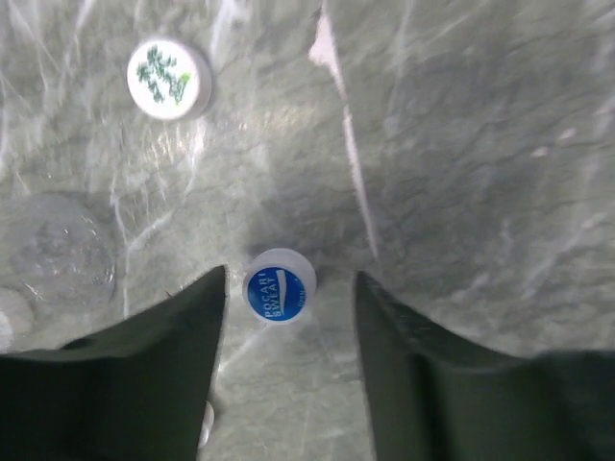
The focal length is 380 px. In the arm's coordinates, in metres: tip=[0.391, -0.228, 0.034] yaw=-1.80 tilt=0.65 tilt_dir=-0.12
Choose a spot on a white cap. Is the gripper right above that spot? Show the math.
White cap: at (167, 74)
Spot straight below the gripper: (291, 275)
Error right in the image ≈ -0.048 m
Error up in the image ≈ 0.077 m
Image right, in the arm's axes = (cos(yaw), sin(yaw)) = (cos(-1.80), sin(-1.80)) = (-0.227, -0.974)
Image up, in the arm's axes = (-sin(yaw), cos(yaw)) = (0.974, -0.227)
Move = error right × image right + error up × image up = -0.048 × (-0.227, -0.974) + 0.077 × (0.974, -0.227) = (0.086, 0.029) m
Goal = tip + move = (0.391, -0.228) + (0.086, 0.029) = (0.477, -0.199) m
Length of the move = √(0.086² + 0.029²) = 0.091 m
Lined up (within 0.02 m)? 0.091 ≥ 0.02, so no
